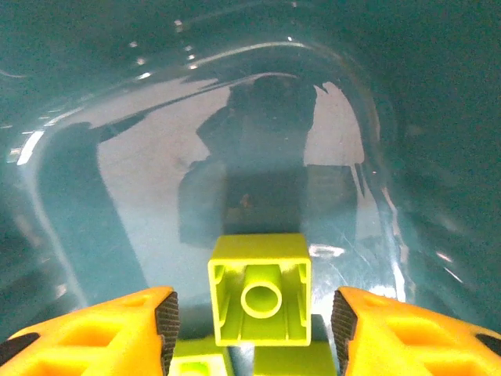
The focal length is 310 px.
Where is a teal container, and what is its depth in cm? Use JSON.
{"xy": [167, 125], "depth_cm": 10.6}
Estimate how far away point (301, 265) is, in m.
0.099
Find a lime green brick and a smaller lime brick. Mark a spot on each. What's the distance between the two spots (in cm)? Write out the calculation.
Lime green brick: at (311, 360), depth ≈ 12.0 cm
Smaller lime brick: at (260, 273), depth ≈ 10.2 cm
Offset in the image plane ≈ 4.5 cm
Depth offset = 12.0 - 10.2 = 1.8 cm
Distance = √(offset in the image plane² + depth offset²) = √(4.5² + 1.8²) = 4.8 cm
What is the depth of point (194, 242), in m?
0.119
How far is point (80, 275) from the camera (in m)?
0.123
